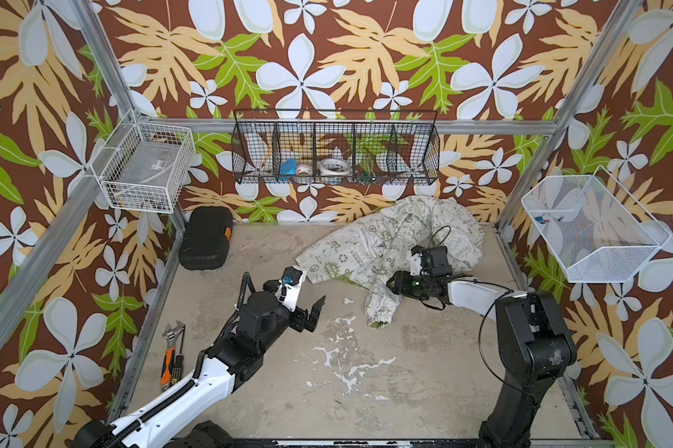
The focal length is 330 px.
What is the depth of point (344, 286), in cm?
106.6
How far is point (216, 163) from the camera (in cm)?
106.9
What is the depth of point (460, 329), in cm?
97.0
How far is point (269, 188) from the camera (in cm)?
115.3
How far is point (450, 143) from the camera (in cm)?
101.5
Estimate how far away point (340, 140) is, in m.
0.972
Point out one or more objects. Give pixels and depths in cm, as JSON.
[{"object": "black tool case", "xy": [207, 234], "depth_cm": 114.4}]
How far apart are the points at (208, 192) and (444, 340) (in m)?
0.900
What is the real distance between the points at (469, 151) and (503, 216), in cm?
33.4
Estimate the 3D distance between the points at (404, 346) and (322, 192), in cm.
57.6
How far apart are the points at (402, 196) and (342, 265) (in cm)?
34.1
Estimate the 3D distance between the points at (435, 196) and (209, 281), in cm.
82.0
